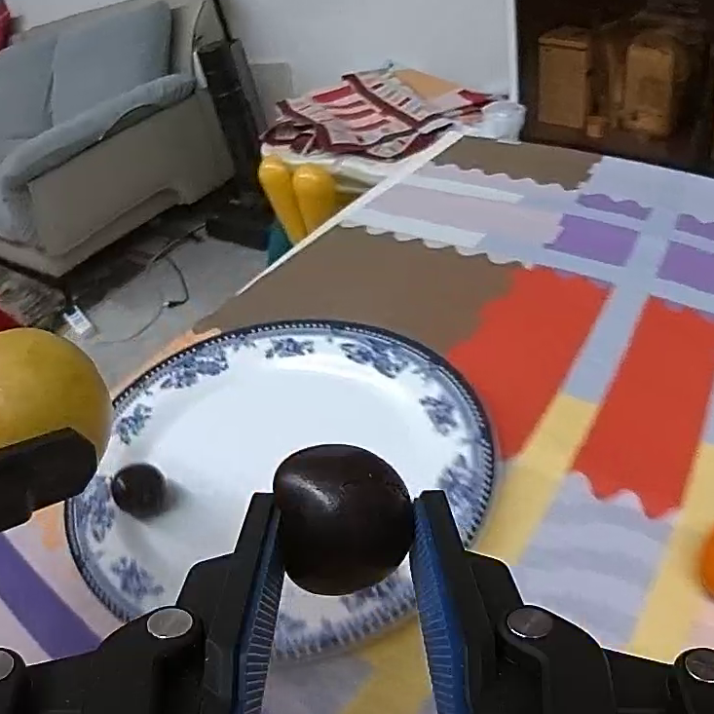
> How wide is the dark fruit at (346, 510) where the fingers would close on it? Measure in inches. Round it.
1
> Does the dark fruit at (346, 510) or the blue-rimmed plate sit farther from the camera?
blue-rimmed plate
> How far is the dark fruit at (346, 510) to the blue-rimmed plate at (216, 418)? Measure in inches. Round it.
9
